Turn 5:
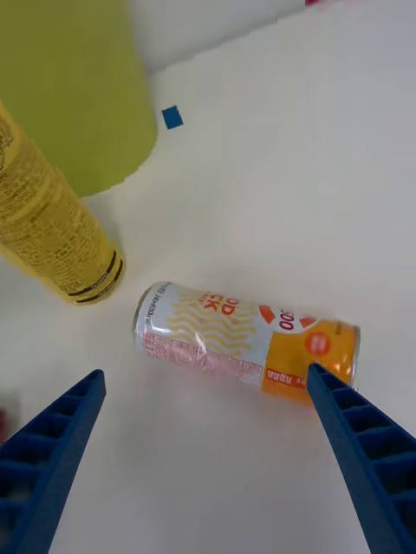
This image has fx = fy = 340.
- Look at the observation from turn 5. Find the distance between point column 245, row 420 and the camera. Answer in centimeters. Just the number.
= 22.1
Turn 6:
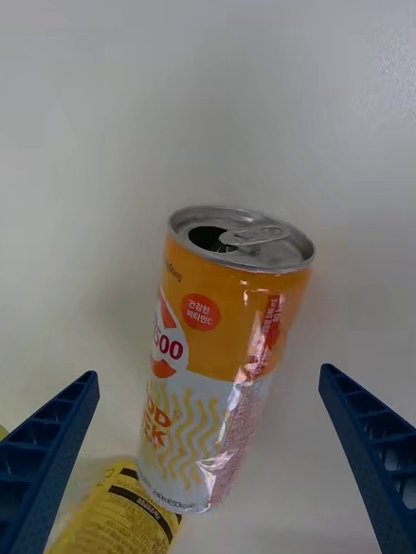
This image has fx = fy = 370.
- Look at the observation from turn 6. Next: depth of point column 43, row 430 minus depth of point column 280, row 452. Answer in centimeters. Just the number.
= -8.7
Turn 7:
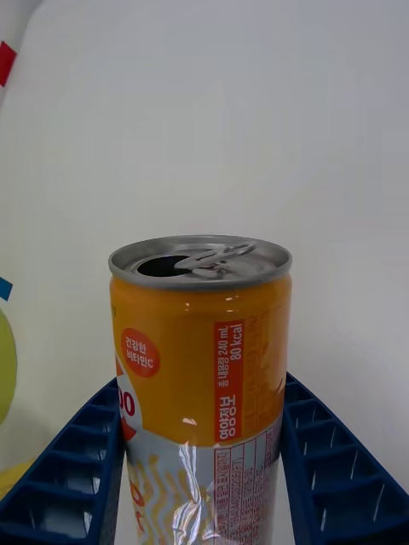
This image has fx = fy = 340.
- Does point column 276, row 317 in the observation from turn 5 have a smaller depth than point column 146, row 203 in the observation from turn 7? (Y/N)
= Y.
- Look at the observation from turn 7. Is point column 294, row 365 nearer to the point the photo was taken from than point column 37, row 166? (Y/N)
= Y.
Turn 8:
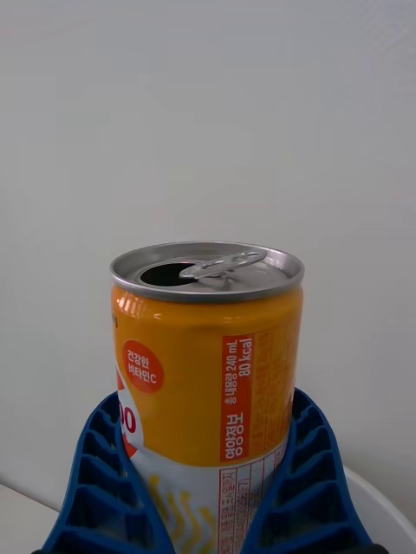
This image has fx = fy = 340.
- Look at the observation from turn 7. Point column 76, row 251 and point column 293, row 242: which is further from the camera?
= point column 76, row 251
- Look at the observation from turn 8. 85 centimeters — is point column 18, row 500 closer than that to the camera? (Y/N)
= Y.
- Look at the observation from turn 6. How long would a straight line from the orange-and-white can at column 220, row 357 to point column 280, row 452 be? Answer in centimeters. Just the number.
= 11.0
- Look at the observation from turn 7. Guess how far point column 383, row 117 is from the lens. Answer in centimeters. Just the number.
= 20.2
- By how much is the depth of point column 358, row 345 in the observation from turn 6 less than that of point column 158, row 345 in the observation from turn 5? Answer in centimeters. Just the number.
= 5.1
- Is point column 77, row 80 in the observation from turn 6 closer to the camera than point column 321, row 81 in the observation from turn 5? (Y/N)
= Y.
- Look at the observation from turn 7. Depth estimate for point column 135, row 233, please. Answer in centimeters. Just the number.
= 27.7
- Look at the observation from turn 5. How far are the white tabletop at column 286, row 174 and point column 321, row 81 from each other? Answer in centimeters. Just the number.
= 13.6
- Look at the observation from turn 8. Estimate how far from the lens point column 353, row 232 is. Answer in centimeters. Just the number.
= 24.1
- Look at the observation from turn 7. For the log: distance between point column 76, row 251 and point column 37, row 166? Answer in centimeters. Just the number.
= 11.5
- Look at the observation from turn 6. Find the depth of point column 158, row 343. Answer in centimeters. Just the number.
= 13.7
